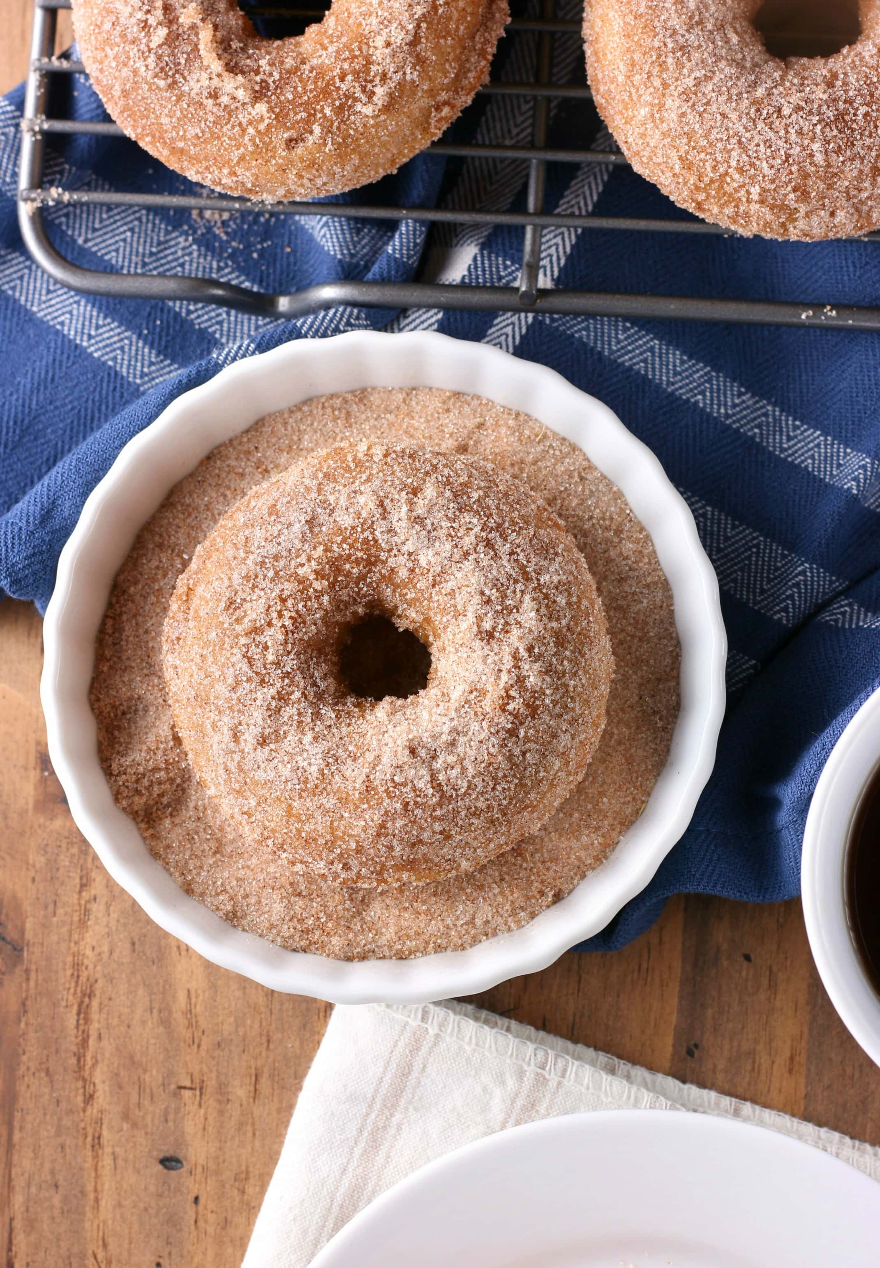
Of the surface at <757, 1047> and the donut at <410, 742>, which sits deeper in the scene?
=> Comparing the surface at <757, 1047> with the donut at <410, 742>, the object at greater depth is the surface at <757, 1047>.
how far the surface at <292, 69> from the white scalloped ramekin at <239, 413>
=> The distance separating the surface at <292, 69> and the white scalloped ramekin at <239, 413> is roughly 6.3 centimeters.
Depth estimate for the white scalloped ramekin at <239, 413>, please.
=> The camera sees the white scalloped ramekin at <239, 413> at a depth of 30.5 centimeters.
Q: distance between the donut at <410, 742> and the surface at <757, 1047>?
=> The distance from the donut at <410, 742> to the surface at <757, 1047> is 10.4 centimeters.
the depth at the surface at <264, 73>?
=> The scene depth at the surface at <264, 73> is 29.1 centimeters.
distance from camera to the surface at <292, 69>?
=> The z-distance from the camera to the surface at <292, 69> is 29.1 centimeters.
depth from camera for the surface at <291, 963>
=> The distance between the lens and the surface at <291, 963> is 29.6 centimeters.
